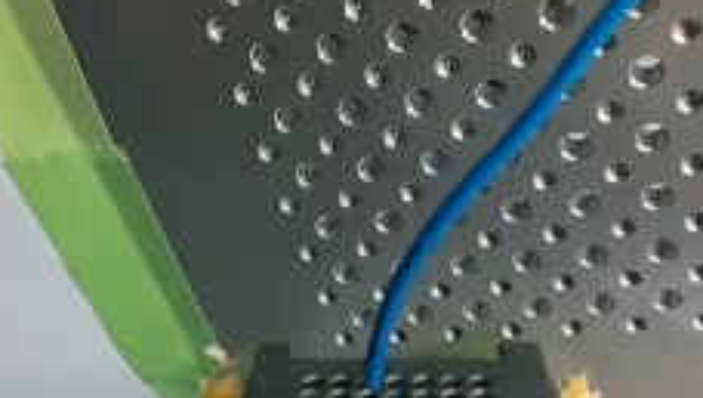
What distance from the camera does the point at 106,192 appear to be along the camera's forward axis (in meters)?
0.313

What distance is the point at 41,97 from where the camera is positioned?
29.4 centimetres

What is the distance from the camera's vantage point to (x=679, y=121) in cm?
25.1

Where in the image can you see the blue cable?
(525,140)

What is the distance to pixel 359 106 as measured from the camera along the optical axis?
273 millimetres

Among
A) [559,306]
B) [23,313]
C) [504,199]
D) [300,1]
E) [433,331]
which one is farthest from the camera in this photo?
[23,313]

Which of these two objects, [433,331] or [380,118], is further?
[433,331]

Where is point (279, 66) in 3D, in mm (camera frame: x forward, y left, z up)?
(268, 20, 37)

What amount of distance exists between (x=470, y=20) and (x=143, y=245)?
143mm

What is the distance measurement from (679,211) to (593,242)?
2.7 centimetres

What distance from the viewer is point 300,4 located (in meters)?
0.254

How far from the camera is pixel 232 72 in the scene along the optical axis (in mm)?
273

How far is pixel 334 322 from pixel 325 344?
13 mm

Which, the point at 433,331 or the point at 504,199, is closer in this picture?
the point at 504,199

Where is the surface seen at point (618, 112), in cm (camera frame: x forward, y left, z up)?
(25.6, -7.3, 2.4)

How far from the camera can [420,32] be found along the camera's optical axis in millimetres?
252

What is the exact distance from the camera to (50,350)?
378 millimetres

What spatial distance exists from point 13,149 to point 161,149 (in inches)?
2.06
